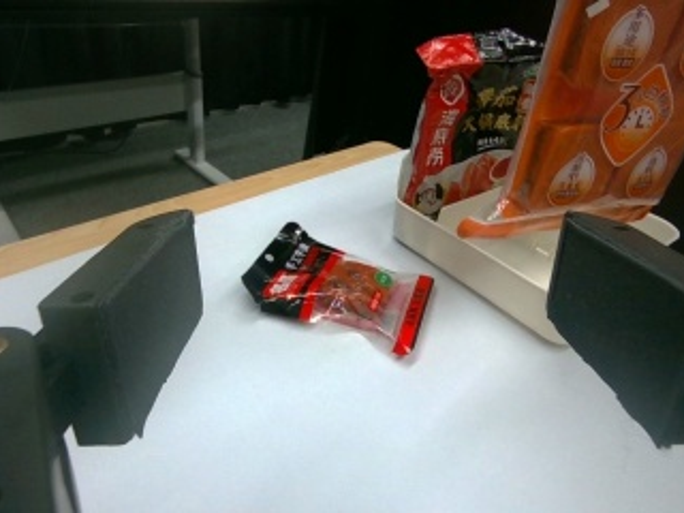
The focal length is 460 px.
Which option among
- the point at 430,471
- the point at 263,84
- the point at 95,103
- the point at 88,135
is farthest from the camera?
the point at 263,84

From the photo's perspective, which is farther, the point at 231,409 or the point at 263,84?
the point at 263,84

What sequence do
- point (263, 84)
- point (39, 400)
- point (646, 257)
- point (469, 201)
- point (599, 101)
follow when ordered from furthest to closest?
point (263, 84) > point (469, 201) > point (599, 101) > point (646, 257) > point (39, 400)

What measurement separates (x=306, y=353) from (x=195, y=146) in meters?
1.701

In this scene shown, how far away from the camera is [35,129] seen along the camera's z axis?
149.5cm

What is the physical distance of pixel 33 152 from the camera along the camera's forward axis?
6.240 feet

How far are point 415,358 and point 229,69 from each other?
2.358 m

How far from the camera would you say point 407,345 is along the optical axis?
1.172 ft

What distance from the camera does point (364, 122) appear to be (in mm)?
1562

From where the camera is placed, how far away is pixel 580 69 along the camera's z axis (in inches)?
9.92

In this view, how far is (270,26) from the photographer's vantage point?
7.885 ft

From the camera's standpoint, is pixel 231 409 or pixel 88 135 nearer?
pixel 231 409

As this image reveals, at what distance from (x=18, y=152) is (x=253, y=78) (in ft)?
3.878

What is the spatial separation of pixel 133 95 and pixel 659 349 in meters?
1.850

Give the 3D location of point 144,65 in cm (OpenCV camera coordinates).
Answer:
(-87.5, -84.7, 204.0)

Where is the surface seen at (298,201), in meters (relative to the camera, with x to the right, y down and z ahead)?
(-0.051, -0.064, 0.543)

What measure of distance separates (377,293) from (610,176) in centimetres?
19.2

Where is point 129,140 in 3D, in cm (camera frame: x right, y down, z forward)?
(-97.3, -53.3, 211.2)

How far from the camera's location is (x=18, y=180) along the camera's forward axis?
1715mm

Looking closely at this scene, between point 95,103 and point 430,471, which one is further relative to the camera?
point 95,103

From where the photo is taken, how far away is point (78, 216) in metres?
1.576

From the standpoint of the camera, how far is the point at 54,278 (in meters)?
0.383

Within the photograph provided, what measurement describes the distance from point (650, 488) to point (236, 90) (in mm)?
2520
